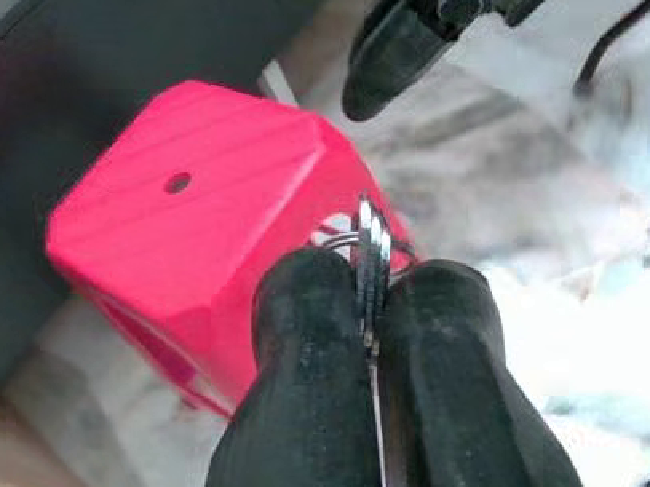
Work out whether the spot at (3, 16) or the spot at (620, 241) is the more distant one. the spot at (620, 241)
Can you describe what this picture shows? Two dark gripper fingers hold some shiny metal rings in front of a bright pink, block-like object with a small hole in it, above a blurry pale grey and white surface.
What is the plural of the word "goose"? Geese
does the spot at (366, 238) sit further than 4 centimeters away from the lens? yes
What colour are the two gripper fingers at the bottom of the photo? Black
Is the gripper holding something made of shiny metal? Yes, shiny metal rings are held between its fingers.
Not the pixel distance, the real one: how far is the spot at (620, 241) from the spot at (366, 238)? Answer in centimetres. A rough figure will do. 95 centimeters
